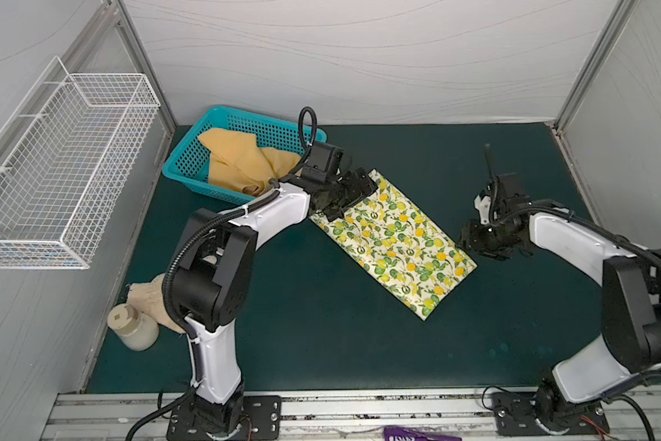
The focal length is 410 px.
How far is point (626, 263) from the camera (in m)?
0.482
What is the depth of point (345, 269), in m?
0.941
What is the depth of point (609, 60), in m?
1.074
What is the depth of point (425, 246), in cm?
97.9
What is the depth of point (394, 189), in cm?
108.4
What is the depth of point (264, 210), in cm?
59.5
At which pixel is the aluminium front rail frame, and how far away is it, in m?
(336, 418), 0.766 m
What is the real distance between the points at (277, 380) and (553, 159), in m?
0.932
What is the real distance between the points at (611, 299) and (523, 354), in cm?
40.8
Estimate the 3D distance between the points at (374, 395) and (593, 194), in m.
0.811
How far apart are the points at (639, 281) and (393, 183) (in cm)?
67.4
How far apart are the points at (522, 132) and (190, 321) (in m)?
1.067
